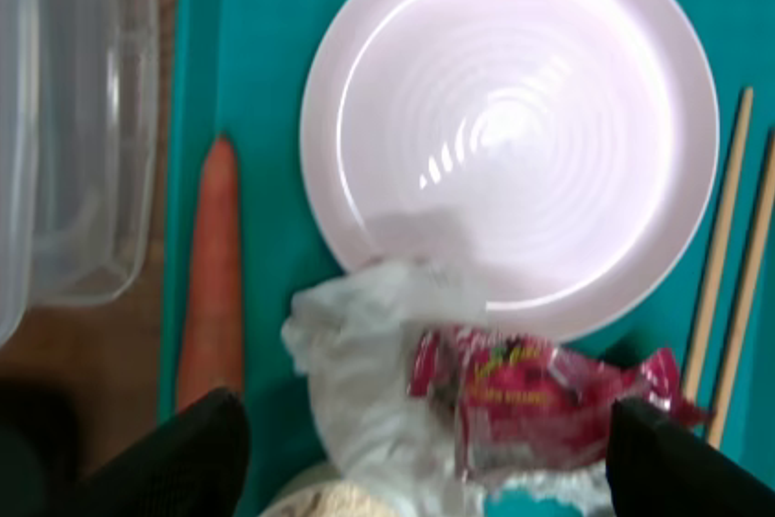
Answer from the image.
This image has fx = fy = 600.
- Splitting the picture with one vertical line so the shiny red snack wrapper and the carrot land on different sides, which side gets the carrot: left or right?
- Left
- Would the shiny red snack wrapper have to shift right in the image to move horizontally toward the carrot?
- No
